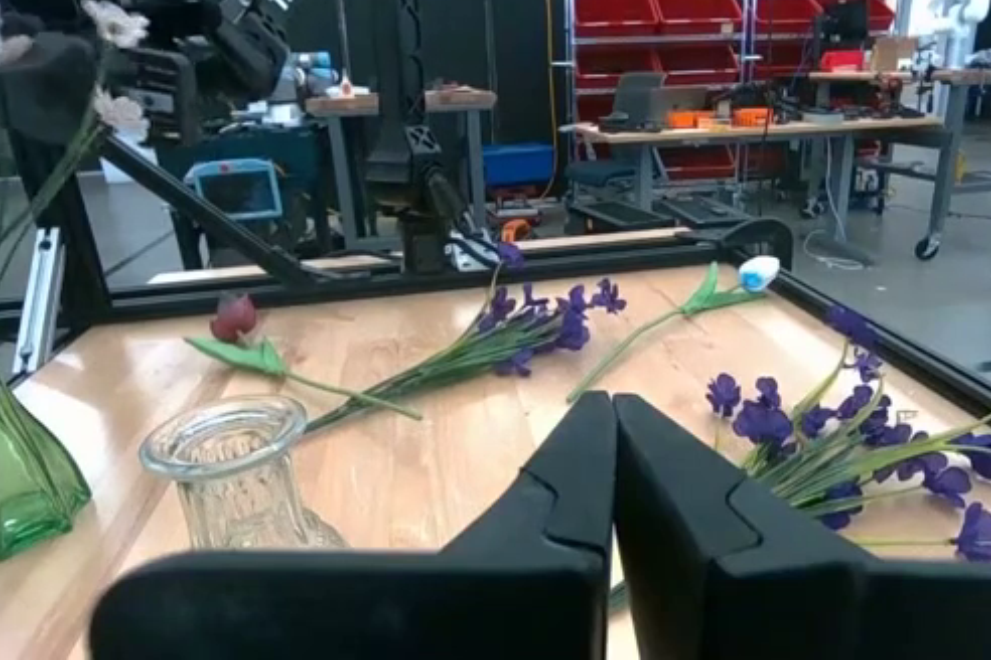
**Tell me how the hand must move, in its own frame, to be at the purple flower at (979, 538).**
19.7 cm right, 16.1 cm down and 15.5 cm forward in the hand's frame.

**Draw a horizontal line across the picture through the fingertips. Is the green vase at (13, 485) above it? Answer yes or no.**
No.

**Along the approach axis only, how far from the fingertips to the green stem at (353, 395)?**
Still 34.1 cm.

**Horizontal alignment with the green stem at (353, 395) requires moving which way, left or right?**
Left, I think.

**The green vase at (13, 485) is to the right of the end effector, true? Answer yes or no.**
no

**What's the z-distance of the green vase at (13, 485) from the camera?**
The depth is 35.0 cm.

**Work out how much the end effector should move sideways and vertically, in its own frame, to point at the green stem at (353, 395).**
To line the gripper up with the green stem at (353, 395) in its own frame, it should move 16.2 cm left and 18.5 cm down.

